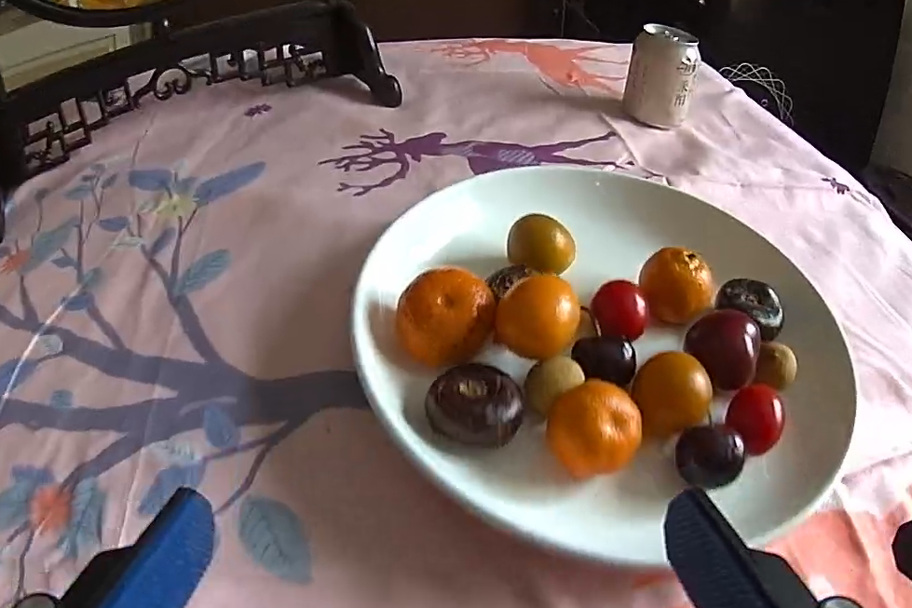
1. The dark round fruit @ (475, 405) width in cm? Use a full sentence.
Side to side, the width of the dark round fruit @ (475, 405) is about 4.0 centimetres.
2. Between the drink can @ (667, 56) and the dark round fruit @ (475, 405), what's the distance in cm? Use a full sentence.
From the drink can @ (667, 56) to the dark round fruit @ (475, 405) it is 39.3 centimetres.
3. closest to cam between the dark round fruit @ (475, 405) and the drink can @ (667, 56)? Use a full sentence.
Between the dark round fruit @ (475, 405) and the drink can @ (667, 56), the one more in the foreground is the dark round fruit.
